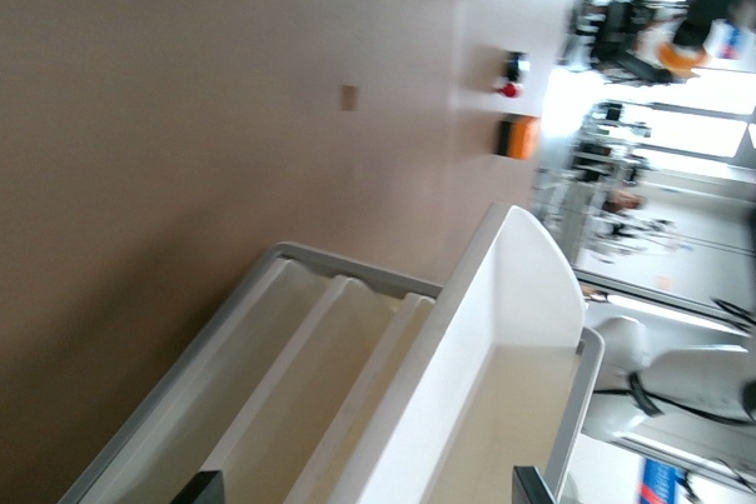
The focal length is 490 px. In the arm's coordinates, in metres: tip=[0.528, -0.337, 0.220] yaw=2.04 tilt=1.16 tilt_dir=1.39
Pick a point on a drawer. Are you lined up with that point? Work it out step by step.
Drawer: pixel (498, 325)
Spot straight below the gripper: (3, 292)
Offset right in the picture ≈ 0.174 m
Offset up in the picture ≈ -0.075 m
Picture right, in the arm's axes = (cos(yaw), sin(yaw)) = (cos(2.04), sin(2.04)) = (-0.452, 0.892)
Picture up, in the arm's axes = (-sin(yaw), cos(yaw)) = (-0.892, -0.452)
Move = offset right · picture right + offset up · picture up = 0.174 · (-0.452, 0.892) + (-0.075) · (-0.892, -0.452) = (-0.012, 0.189) m
Target = tip + move = (0.528, -0.337) + (-0.012, 0.189) = (0.516, -0.148) m
Length of the move = √((-0.012)² + 0.189²) = 0.189 m
Lined up (within 0.02 m)? 0.189 ≥ 0.02, so no
